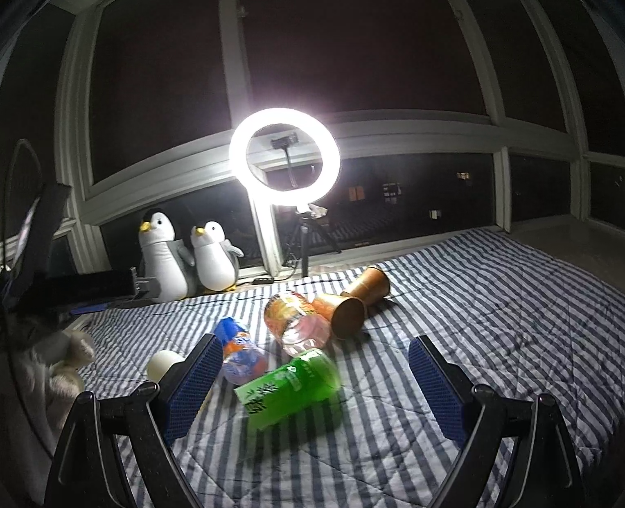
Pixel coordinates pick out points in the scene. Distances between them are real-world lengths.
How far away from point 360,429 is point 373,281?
28.9 centimetres

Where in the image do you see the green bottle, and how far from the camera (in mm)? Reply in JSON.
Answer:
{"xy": [290, 386], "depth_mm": 262}

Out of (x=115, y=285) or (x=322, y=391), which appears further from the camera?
(x=322, y=391)

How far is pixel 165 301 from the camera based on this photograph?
670mm

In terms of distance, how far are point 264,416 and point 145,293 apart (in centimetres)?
18.3

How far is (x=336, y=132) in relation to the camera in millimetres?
666

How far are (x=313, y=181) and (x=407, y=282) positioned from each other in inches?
13.13

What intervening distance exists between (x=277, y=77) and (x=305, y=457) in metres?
0.89

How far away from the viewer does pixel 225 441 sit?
237 mm

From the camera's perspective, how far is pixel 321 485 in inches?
6.80

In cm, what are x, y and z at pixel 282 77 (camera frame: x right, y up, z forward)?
(-9.4, 54.7, 64.1)

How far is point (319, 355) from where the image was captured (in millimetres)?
292

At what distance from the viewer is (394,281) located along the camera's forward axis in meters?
0.58

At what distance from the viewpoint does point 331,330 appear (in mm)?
392

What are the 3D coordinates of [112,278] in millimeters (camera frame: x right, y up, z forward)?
(-150, -16, 145)

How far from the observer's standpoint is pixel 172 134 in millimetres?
653

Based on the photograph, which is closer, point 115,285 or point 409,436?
point 115,285

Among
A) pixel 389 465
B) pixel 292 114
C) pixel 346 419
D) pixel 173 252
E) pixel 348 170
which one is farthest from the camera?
pixel 348 170
